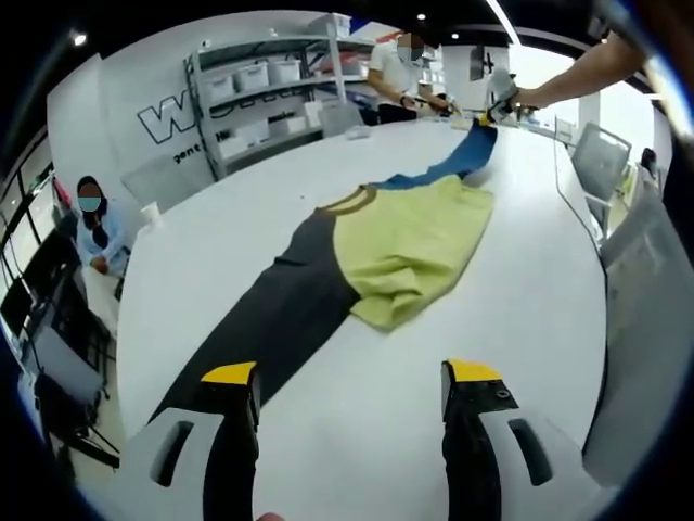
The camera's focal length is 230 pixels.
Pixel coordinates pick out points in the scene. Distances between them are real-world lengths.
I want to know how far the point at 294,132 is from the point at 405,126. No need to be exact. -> Approximately 53 inches
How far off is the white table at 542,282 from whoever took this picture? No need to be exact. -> Approximately 8 inches
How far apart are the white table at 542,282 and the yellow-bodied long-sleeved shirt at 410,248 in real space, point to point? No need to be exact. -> Approximately 7 inches
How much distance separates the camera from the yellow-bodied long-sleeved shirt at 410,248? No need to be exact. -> Approximately 12 inches
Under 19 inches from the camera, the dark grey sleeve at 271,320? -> Yes
